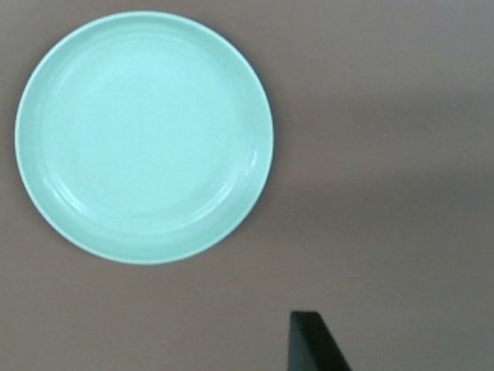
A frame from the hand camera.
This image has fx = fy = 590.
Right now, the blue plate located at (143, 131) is 31 cm from the gripper tips.
